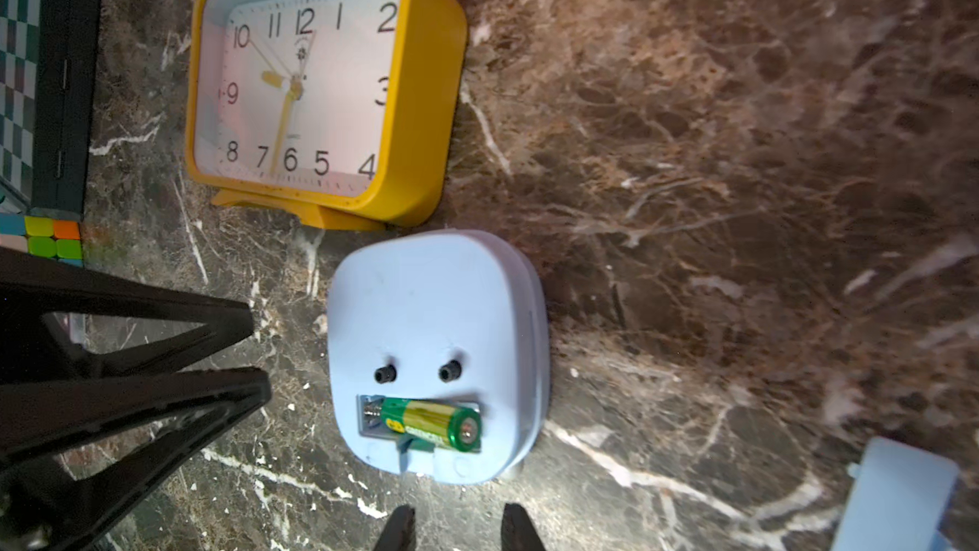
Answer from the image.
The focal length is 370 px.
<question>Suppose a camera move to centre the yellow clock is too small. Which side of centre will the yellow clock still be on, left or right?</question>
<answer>left</answer>
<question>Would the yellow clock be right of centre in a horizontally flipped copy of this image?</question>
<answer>yes</answer>
